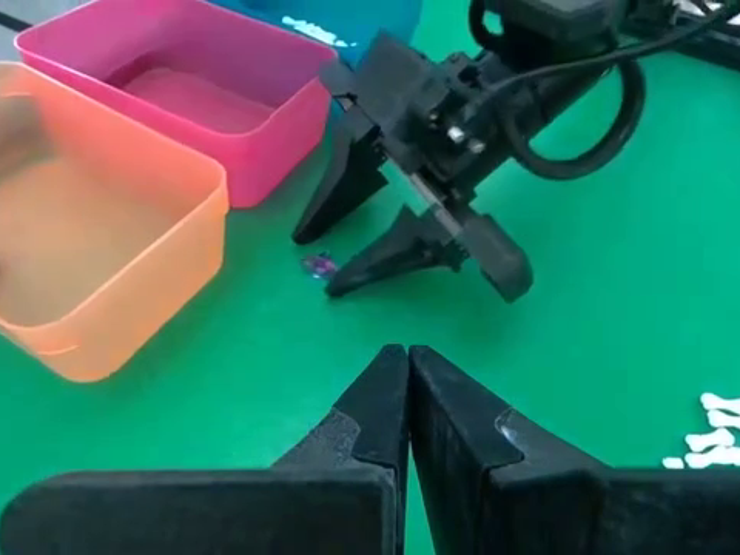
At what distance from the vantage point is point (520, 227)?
38.1 centimetres

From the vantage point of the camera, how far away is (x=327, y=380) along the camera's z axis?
0.283 meters

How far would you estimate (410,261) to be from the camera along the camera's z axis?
0.308 m

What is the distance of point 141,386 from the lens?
268 mm

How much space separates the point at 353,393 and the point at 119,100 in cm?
30.5

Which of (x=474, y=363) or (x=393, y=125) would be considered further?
(x=474, y=363)

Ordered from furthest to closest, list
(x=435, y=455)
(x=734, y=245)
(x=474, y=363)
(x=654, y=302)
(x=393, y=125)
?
(x=734, y=245) → (x=654, y=302) → (x=474, y=363) → (x=393, y=125) → (x=435, y=455)

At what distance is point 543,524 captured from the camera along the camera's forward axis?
44 millimetres

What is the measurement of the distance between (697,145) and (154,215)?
19.38 inches

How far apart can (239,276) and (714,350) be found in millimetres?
313

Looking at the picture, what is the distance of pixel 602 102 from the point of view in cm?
51.4

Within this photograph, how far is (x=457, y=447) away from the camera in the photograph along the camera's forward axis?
69 mm

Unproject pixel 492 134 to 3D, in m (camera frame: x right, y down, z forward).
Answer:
(0.067, -0.079, 0.277)

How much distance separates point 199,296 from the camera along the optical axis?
12.14 inches

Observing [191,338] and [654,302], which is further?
[654,302]

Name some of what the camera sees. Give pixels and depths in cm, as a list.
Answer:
- pink bin (179, 84): 43.5 cm

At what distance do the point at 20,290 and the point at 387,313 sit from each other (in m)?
0.222

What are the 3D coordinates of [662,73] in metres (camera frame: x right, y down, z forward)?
(0.332, -0.232, 0.572)
